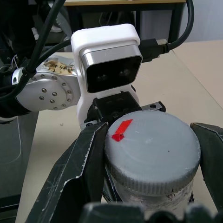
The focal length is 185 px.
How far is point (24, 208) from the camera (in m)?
0.250
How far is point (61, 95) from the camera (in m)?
0.222
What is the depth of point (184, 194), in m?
0.088
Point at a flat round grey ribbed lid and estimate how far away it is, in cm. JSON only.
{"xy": [152, 148], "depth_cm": 8.3}
